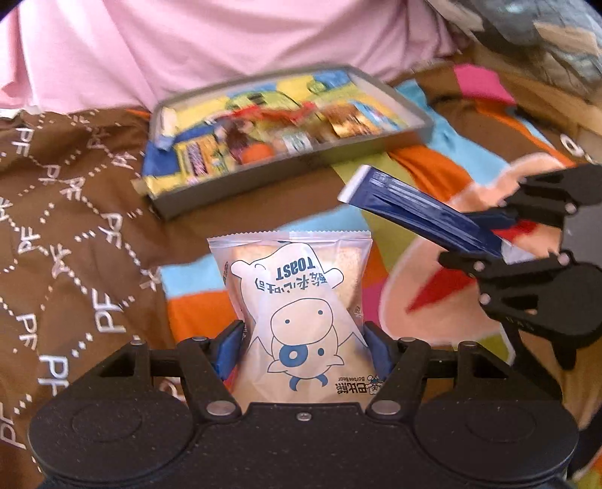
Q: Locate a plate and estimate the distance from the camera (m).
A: I don't see any plate in this image.
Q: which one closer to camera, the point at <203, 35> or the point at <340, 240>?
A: That's the point at <340, 240>.
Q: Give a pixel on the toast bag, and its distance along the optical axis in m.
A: <297, 297>, 0.136 m
